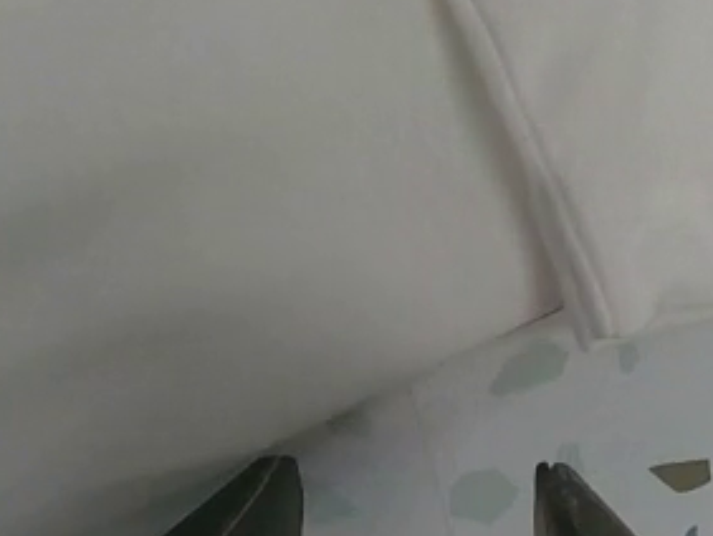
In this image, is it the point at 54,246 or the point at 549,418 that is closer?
the point at 54,246

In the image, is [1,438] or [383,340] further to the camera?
[383,340]

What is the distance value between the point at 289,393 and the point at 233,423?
10mm

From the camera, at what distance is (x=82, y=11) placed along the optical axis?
0.461 feet

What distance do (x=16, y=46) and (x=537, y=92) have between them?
0.083m

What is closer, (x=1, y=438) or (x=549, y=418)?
(x=1, y=438)

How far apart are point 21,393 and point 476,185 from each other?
3.14 inches

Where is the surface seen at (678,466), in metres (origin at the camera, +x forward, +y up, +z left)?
(0.208, -0.043, -0.070)

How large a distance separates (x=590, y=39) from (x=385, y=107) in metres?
0.041

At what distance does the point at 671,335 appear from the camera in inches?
7.77

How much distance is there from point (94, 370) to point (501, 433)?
7.6 centimetres

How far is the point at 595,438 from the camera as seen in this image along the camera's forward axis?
196 millimetres

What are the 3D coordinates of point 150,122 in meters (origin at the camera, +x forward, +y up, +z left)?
(0.147, 0.021, 0.029)

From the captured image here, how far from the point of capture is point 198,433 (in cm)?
16.2

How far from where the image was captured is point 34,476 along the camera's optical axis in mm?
153

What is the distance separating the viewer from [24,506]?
154mm

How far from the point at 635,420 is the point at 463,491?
0.135 ft

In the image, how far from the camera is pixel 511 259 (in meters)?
0.177

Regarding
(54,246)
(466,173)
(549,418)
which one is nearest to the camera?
(54,246)

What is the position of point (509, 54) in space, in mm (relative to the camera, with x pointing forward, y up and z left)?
(167, 36, -26)

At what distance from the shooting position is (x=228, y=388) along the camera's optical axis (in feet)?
0.531

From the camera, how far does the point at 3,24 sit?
0.450ft

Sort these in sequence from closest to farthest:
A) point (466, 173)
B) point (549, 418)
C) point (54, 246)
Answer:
point (54, 246) < point (466, 173) < point (549, 418)
